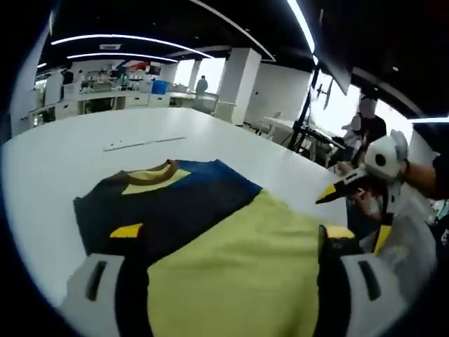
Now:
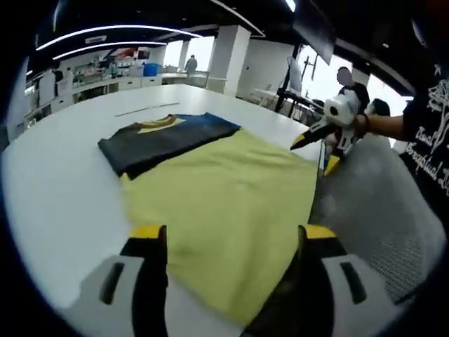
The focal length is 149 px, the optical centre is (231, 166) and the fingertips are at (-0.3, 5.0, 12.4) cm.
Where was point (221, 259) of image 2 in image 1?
out of view
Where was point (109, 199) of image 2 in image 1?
out of view
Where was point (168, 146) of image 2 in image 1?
[161, 232]
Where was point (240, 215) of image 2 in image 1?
out of view
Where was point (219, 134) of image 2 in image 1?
[232, 205]
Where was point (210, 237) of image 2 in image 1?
out of view
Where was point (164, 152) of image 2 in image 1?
[155, 245]
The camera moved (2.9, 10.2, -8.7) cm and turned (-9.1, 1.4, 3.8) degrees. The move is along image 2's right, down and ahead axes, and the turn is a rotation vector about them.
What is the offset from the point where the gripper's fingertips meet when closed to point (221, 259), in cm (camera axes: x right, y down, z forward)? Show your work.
Same point in image 1: out of view, so can't triangulate
Depth ≈ 12.8 cm
Right of the camera ≈ -1.0 cm
Down from the camera ≈ 9.4 cm
From the fingertips = (right, down, depth) - fingertips = (-1.0, 9.4, 12.8) - (-0.3, 5.0, 12.4) = (-0.7, 4.4, 0.4) cm
If I closed now, would that point be between the fingertips? no
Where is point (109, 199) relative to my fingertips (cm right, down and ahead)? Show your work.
Same point in image 1: out of view, so can't triangulate
Depth ≈ 14.8 cm
Right of the camera ≈ -16.5 cm
Down from the camera ≈ 4.5 cm
From the fingertips = (right, down, depth) - fingertips = (-16.5, 4.5, 14.8) - (-0.3, 5.0, 12.4) = (-16.2, -0.5, 2.4) cm
If I closed now, would that point be between the fingertips? no
